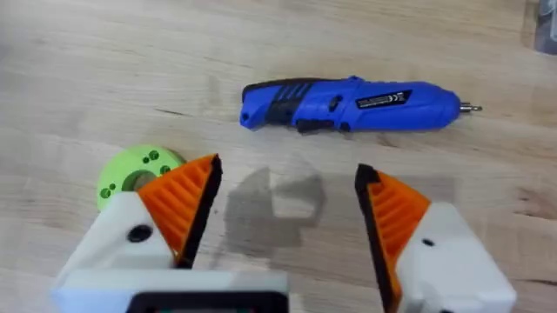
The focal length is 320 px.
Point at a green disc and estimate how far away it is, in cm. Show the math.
Location: (130, 169)
Opposite edges: (97, 188), (167, 148)
Size in pixels = √((167 - 97)² + (188 - 148)²) = 81 px
True size ≈ 7.6 cm
Distance = focal length × true size / size in pixels = 320 × 7.6 / 81 = 30.0 cm
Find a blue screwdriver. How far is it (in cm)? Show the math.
Location: (349, 103)
Opposite edges: (241, 106), (460, 101)
Size in pixels = √((460 - 241)² + (106 - 101)²) = 219 px
True size ≈ 19.8 cm
Distance = focal length × true size / size in pixels = 320 × 19.8 / 219 = 28.9 cm
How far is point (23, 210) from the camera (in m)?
0.324
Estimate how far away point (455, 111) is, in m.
0.283
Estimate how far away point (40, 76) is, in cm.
34.9
